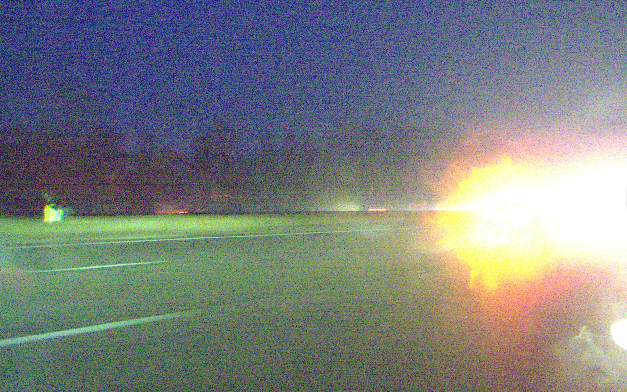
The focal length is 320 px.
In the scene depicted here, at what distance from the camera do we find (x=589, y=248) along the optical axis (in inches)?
400

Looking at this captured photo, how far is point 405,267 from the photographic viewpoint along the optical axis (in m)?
6.98

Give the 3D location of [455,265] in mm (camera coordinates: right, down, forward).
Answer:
(3203, 1475, 7399)

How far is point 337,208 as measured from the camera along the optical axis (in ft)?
63.6

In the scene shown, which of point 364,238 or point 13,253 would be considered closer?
point 13,253

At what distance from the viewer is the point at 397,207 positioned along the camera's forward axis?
22.0m

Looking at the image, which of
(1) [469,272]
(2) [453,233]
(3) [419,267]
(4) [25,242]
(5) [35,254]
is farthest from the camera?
(2) [453,233]

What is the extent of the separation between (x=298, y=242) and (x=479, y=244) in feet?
19.2

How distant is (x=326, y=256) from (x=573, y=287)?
4.92 metres

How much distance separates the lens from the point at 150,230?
37.9ft

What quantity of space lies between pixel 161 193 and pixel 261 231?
1064 inches

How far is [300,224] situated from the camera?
1477cm

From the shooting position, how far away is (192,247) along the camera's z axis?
30.2 feet

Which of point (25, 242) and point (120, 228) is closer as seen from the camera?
point (25, 242)

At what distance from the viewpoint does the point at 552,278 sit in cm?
607

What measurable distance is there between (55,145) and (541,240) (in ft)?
135

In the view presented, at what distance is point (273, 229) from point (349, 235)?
3571 millimetres

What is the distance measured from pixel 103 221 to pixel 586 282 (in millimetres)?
13246

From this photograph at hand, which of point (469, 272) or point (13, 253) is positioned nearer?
point (469, 272)

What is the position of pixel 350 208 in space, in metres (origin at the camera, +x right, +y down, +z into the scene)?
(2.15, 0.62, 19.88)

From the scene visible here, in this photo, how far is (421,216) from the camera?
18.9 meters

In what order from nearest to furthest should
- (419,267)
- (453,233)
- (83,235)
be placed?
(419,267)
(83,235)
(453,233)

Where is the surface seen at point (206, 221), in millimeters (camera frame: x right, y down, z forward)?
(-4311, 875, 12666)
